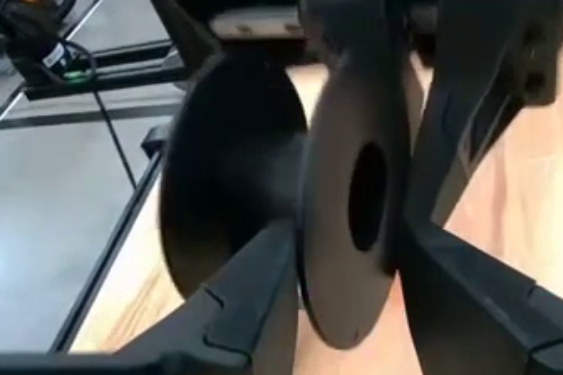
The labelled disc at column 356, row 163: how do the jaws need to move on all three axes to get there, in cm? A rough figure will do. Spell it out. right zero centimetres / up one centimetre / forward two centimetres
